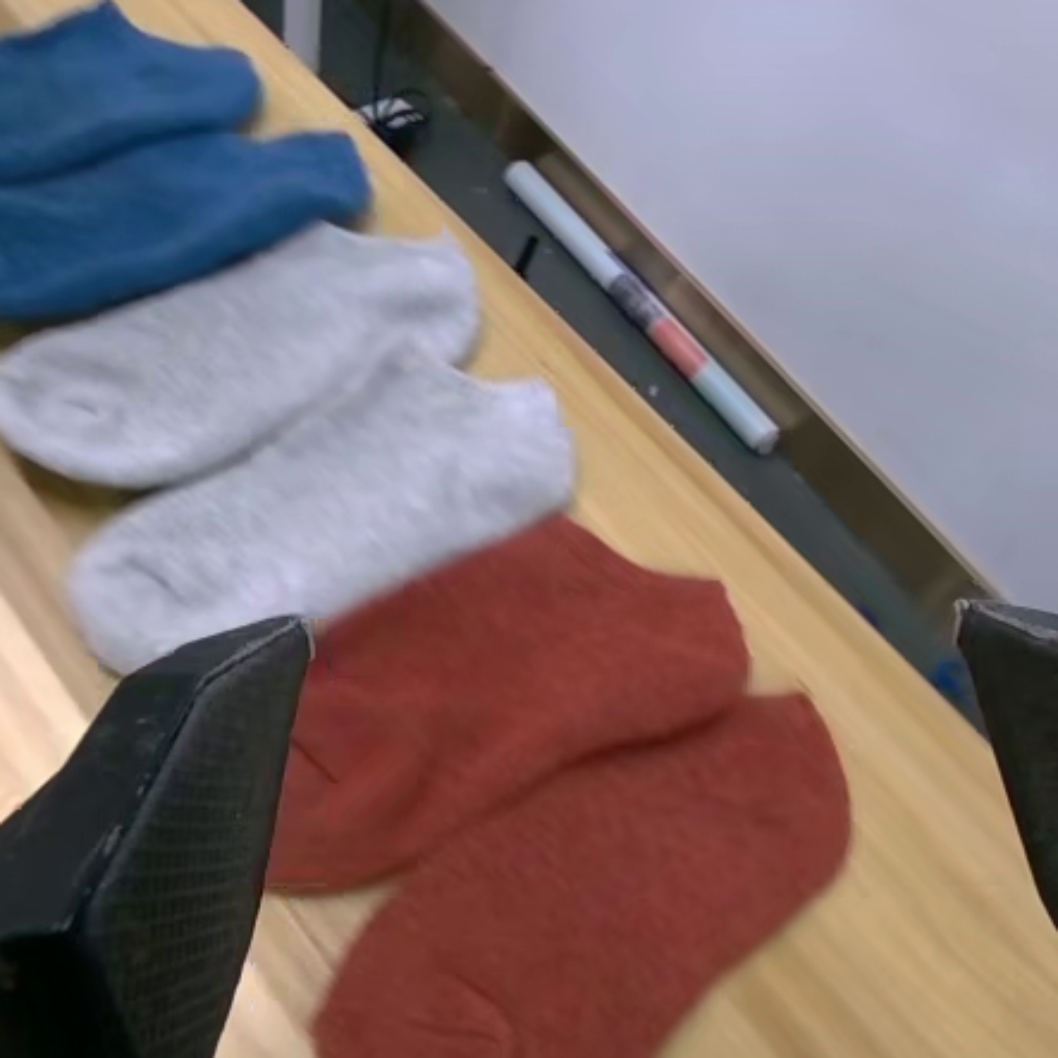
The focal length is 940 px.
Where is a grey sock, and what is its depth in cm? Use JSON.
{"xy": [151, 392], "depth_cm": 35.7}
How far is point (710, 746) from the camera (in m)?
0.342
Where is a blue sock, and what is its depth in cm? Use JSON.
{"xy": [82, 242], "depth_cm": 38.6}
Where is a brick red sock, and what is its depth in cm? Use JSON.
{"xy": [538, 655], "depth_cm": 34.0}
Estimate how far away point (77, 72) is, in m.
0.418
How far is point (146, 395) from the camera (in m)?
0.357
